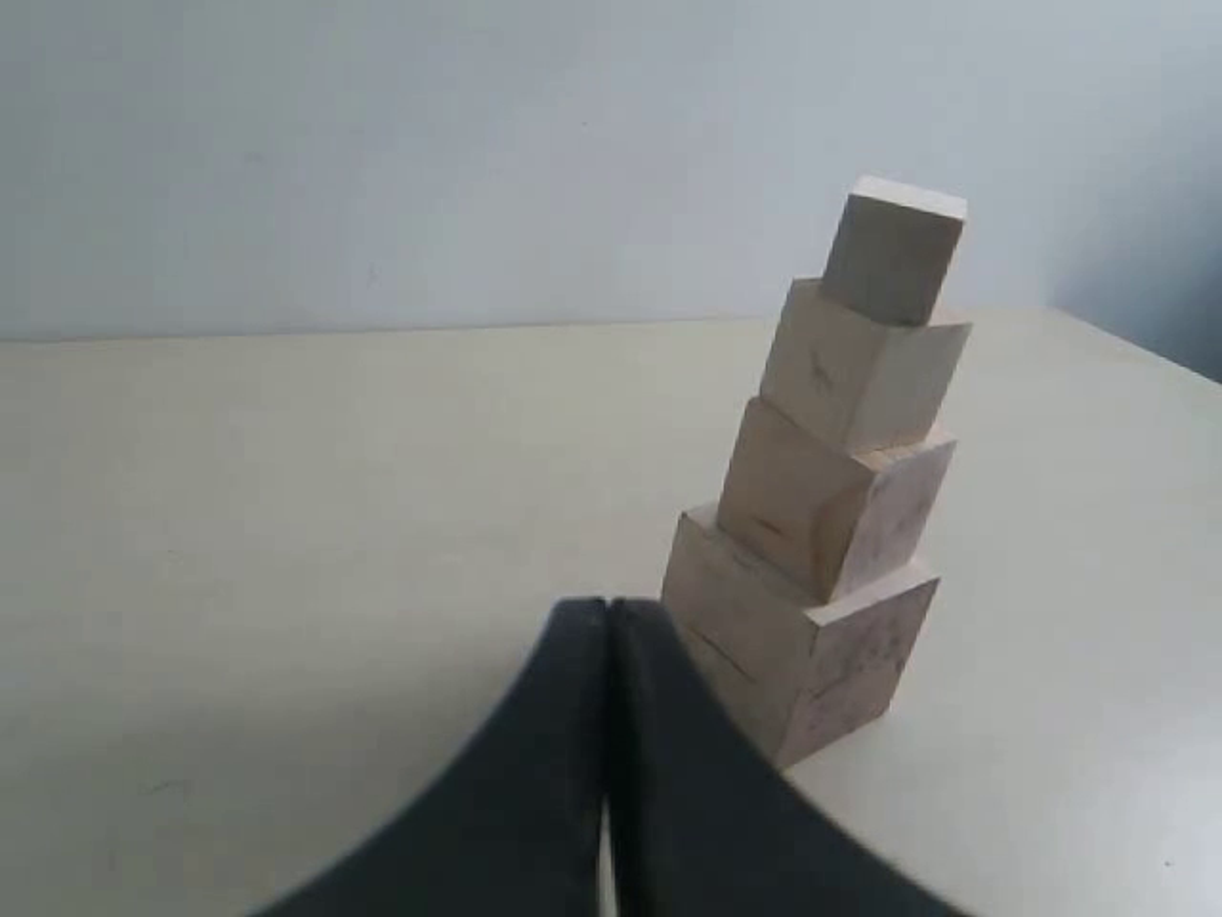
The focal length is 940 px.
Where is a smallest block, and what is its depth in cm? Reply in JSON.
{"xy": [898, 237], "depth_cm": 31.8}
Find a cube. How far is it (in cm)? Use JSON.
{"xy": [833, 516], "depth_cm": 35.4}
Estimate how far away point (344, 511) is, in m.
0.51
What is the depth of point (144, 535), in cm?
46.1
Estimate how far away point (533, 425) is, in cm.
62.6
